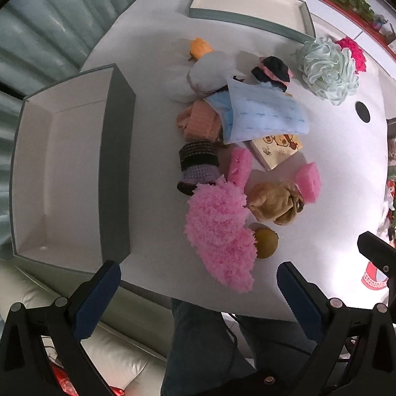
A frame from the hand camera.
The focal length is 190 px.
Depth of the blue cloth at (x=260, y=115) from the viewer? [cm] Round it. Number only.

21

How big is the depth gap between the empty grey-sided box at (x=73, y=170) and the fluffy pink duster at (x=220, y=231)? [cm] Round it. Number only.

7

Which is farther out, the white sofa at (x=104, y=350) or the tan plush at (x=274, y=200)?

white sofa

